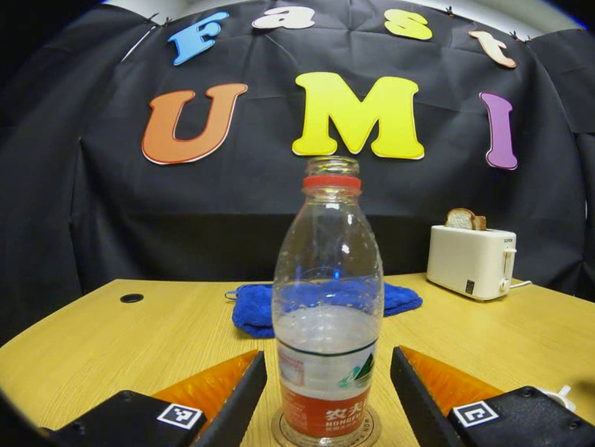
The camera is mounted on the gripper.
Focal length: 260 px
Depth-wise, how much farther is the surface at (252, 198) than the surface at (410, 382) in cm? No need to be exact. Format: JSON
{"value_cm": 46}
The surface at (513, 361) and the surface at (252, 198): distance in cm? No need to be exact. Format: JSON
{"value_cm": 57}
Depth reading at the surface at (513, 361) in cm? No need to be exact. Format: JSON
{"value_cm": 16}
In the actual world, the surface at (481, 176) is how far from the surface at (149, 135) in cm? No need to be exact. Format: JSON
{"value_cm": 92}
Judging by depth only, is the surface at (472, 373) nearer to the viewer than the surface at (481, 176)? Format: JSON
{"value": true}
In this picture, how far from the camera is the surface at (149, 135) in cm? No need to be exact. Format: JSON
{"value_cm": 57}
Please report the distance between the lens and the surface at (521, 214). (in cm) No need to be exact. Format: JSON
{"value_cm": 54}
